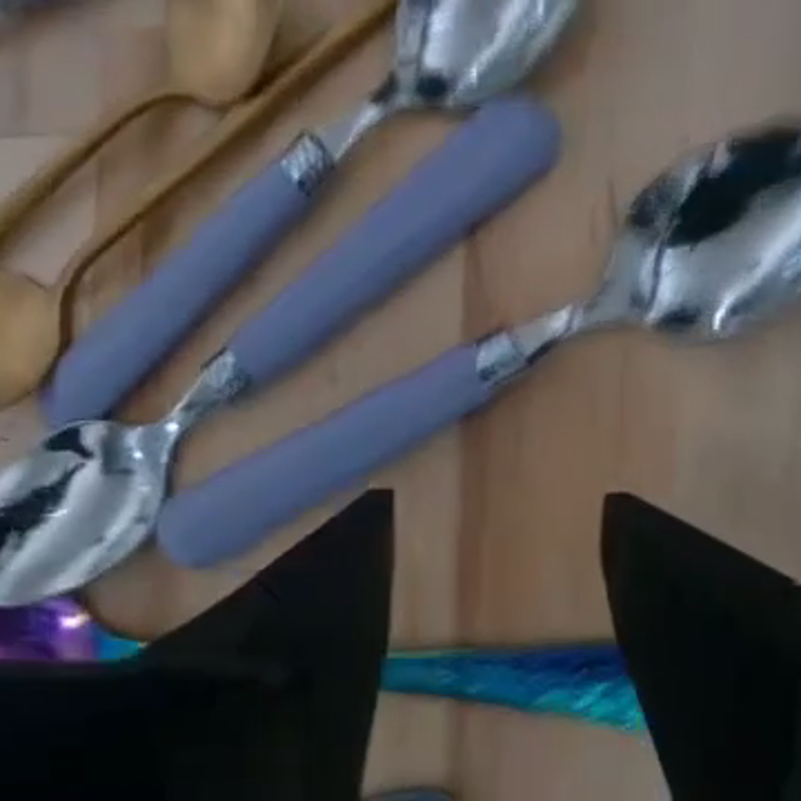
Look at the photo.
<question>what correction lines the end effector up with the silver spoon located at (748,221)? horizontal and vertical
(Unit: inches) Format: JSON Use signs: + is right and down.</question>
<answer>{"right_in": 1.9, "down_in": -1.6}</answer>
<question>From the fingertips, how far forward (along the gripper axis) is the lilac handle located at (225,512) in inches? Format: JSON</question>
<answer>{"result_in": 2.0}</answer>
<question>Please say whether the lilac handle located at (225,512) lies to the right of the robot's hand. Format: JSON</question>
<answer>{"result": false}</answer>
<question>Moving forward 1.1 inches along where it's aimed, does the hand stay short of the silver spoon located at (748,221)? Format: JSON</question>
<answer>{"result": true}</answer>
